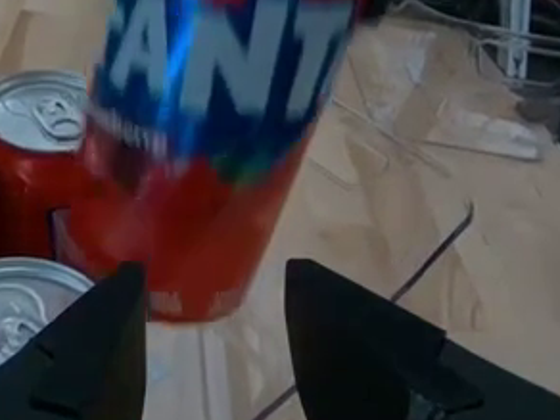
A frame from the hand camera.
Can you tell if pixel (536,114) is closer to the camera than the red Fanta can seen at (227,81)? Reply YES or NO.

NO

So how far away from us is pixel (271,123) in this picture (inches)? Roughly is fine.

6 in

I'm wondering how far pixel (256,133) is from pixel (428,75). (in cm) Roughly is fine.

50 cm

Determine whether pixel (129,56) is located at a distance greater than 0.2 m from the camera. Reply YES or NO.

NO

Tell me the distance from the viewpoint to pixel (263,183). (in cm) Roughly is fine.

16 cm

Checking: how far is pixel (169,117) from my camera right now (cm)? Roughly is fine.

15 cm

